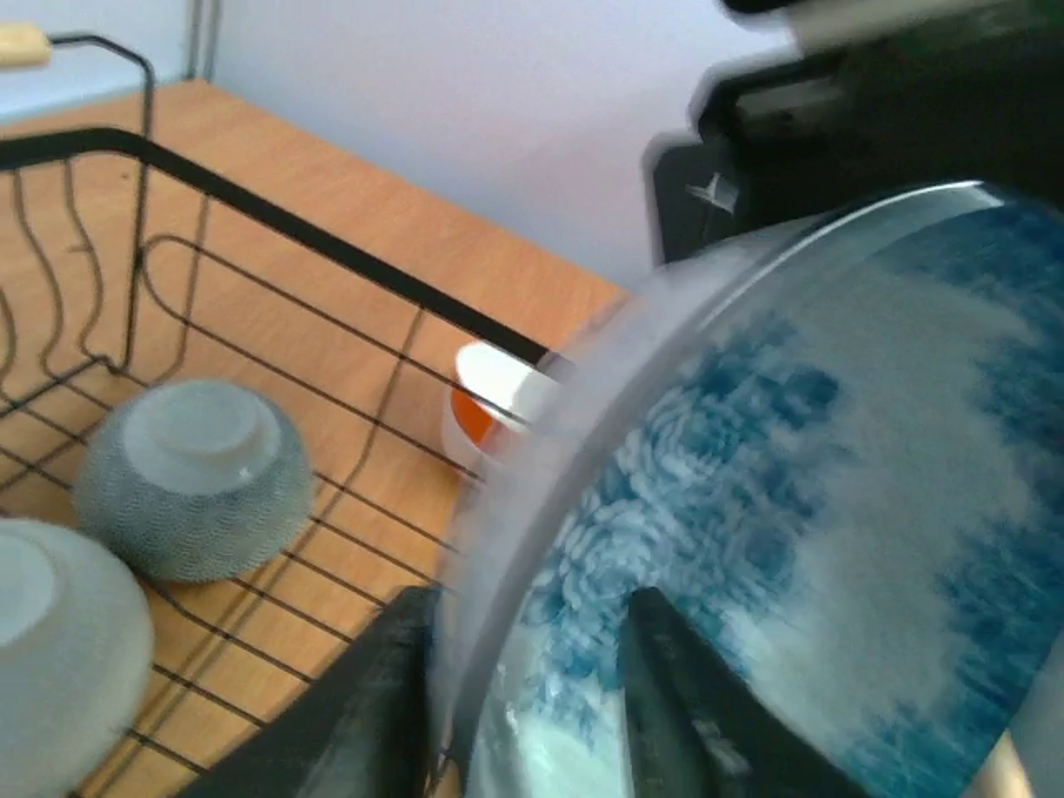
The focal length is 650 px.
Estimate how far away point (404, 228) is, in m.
0.714
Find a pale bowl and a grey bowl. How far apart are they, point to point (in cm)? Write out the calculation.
Pale bowl: pixel (59, 639), depth ≈ 22.9 cm
Grey bowl: pixel (197, 476), depth ≈ 30.6 cm
Gap across the image ≈ 5.0 cm
Depth gap = 30.6 − 22.9 = 7.7 cm
Total distance = √(gap across the image² + depth gap²) = √(5.0² + 7.7²) = 9.2 cm
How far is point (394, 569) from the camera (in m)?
0.390
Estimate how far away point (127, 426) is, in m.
0.299
